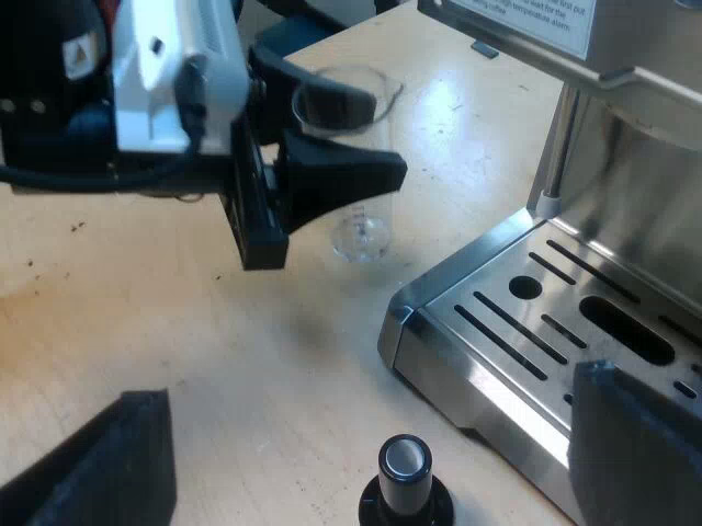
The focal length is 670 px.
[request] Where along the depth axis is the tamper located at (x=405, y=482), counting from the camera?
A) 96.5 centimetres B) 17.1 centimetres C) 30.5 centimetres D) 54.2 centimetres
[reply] C)
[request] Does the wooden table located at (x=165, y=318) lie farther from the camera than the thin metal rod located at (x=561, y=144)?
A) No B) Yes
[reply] B)
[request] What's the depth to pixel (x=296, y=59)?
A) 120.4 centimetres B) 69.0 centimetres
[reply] B)
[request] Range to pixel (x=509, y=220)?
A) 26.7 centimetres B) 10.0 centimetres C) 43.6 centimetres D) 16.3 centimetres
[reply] C)
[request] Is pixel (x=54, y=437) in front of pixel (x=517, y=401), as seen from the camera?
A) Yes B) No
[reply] B)
